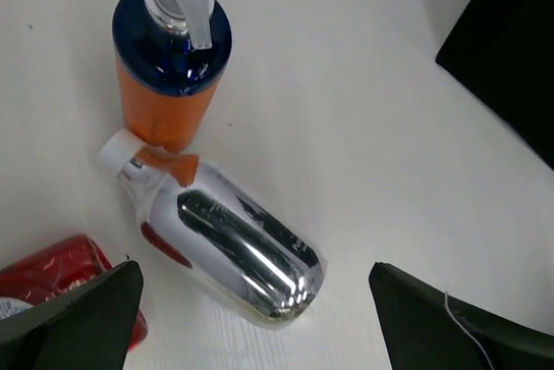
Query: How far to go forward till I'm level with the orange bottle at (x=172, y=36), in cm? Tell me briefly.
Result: Approximately 8.5 centimeters.
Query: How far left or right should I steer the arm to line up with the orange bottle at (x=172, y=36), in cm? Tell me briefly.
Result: Roughly 3.7 centimeters left for the orange bottle at (x=172, y=36).
